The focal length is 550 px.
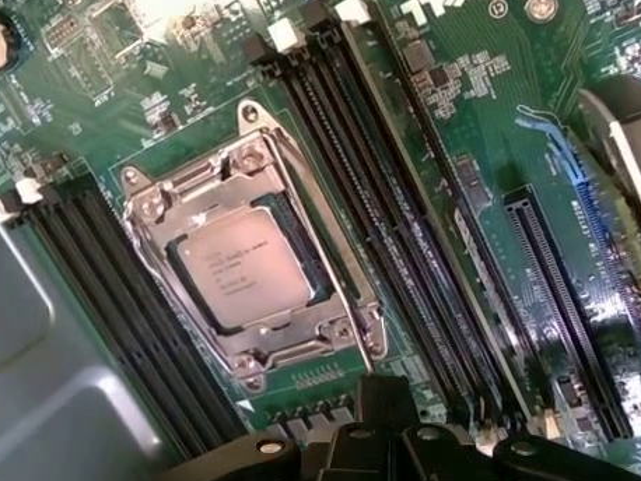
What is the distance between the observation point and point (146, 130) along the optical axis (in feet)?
0.652

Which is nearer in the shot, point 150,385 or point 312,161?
point 312,161

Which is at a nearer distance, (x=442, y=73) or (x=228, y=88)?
(x=442, y=73)

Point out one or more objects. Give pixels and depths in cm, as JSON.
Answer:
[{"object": "green motherboard", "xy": [174, 65], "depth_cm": 18.6}, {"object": "cpu", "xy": [244, 269], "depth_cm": 19.8}, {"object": "metal-framed socket", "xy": [158, 200], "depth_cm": 20.2}]

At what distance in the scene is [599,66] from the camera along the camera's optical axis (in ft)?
0.485

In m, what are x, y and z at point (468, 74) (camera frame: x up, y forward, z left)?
(0.049, 0.159, -0.044)

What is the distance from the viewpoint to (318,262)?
192mm

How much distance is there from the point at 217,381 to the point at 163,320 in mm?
35

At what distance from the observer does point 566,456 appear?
0.097 metres

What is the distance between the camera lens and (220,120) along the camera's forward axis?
188 millimetres

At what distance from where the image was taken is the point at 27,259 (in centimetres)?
23.3

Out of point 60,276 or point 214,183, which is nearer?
point 214,183

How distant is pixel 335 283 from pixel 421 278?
0.030 meters

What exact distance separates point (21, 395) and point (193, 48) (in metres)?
0.147

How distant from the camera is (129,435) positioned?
254 millimetres

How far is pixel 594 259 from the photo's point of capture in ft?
0.554

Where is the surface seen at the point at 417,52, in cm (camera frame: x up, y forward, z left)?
(5.5, 15.9, -2.9)

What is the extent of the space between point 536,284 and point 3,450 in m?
0.197
